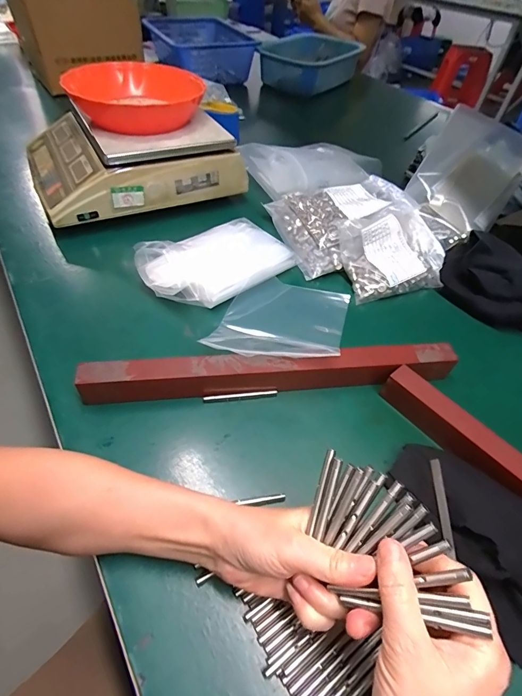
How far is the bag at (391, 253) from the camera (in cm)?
53.3
